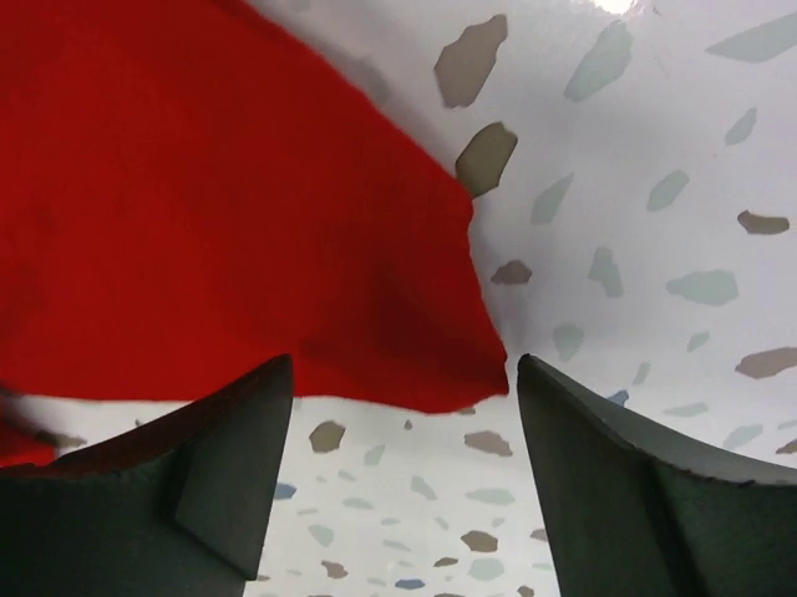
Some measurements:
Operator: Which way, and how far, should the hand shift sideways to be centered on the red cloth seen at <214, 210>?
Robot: Left 5.0cm
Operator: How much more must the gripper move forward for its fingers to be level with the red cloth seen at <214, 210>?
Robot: Around 2.0cm
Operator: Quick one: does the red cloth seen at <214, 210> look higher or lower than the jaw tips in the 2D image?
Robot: Higher
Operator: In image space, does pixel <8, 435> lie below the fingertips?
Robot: Yes
